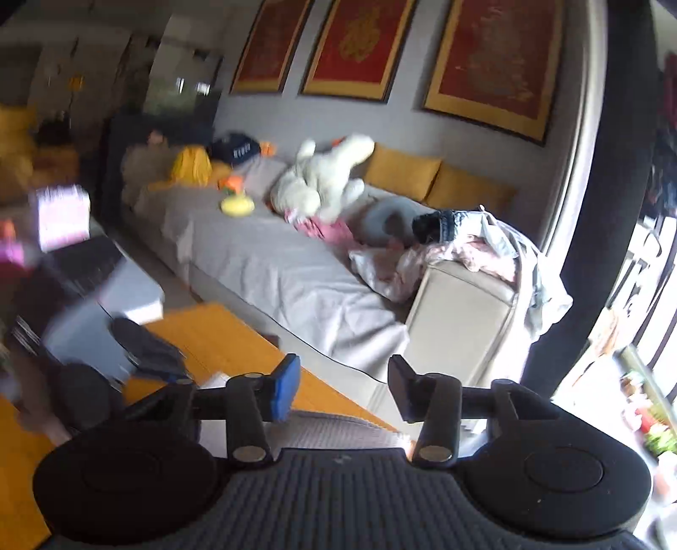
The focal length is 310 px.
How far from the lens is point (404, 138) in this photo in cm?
158.0

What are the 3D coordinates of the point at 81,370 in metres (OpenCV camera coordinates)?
(-0.167, 0.054, 0.144)

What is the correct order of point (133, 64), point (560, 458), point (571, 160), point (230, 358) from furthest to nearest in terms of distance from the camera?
point (133, 64)
point (571, 160)
point (230, 358)
point (560, 458)

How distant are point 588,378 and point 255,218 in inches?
80.72

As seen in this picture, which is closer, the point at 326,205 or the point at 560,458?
the point at 560,458

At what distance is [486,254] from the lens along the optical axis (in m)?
0.752

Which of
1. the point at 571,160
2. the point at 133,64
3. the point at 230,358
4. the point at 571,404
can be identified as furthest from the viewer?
the point at 133,64

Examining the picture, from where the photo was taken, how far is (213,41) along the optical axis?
2190mm

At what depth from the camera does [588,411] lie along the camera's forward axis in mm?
1447

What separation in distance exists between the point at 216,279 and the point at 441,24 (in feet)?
6.150

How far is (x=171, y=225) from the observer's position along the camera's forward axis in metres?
1.428

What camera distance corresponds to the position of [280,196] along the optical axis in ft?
5.367

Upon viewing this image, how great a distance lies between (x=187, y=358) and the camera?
39.1 cm

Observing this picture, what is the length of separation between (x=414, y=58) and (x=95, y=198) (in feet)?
8.640

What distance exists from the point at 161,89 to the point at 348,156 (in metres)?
2.181

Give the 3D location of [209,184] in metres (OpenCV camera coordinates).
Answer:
(-0.859, -0.657, 1.837)

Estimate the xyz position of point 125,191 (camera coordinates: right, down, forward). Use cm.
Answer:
(-158.4, -69.3, 181.7)

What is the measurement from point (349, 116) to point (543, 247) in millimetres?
1382

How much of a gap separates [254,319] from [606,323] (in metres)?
1.594

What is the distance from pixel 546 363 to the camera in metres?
1.049

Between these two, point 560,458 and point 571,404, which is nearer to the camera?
point 560,458

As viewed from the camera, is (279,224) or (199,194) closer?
(279,224)

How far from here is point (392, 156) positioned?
5.062ft
